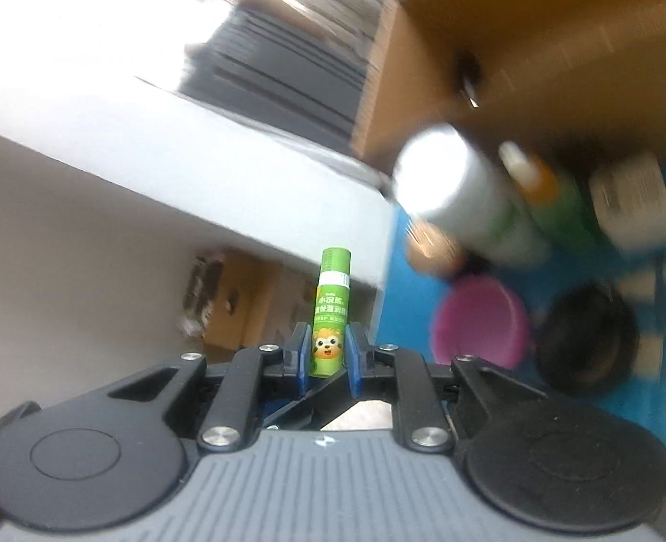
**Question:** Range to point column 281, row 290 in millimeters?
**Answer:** The distance from the camera to point column 281, row 290 comes out to 1208 mm.

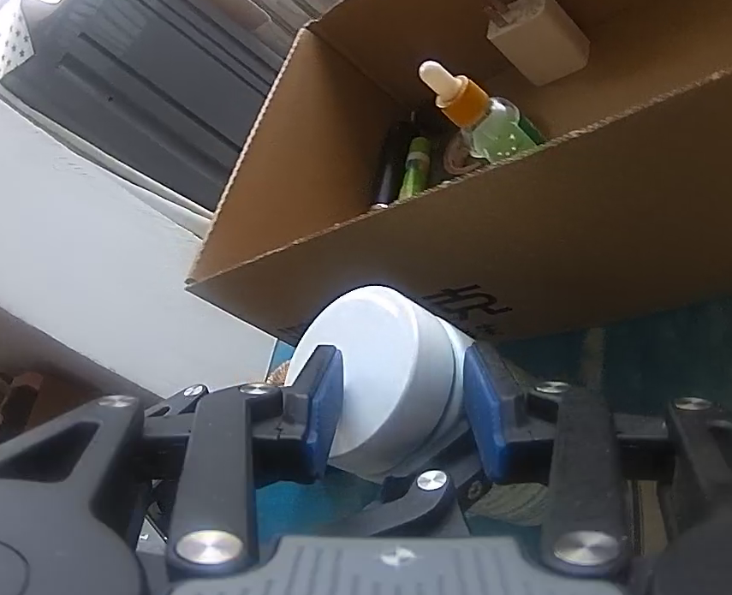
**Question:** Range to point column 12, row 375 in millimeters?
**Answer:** The distance from the camera to point column 12, row 375 comes out to 1115 mm.

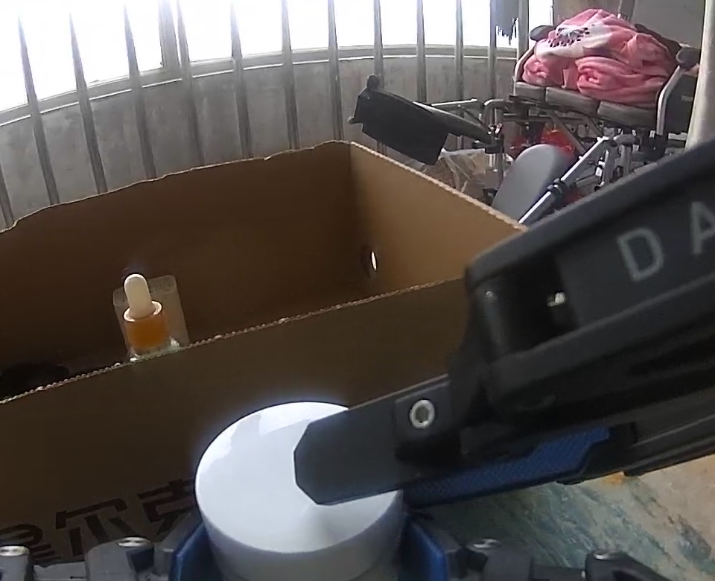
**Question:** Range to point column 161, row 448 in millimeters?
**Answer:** The distance from the camera to point column 161, row 448 comes out to 173 mm.

